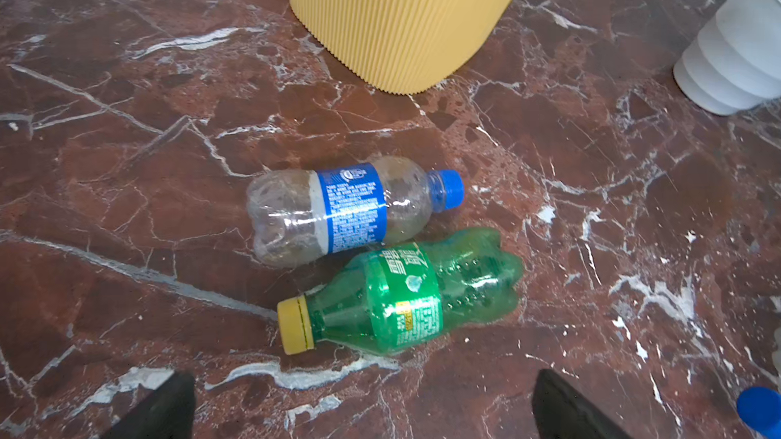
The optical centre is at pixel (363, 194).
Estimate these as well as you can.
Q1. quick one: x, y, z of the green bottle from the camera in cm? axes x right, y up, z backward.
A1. (2.8, -5.2, -20.2)

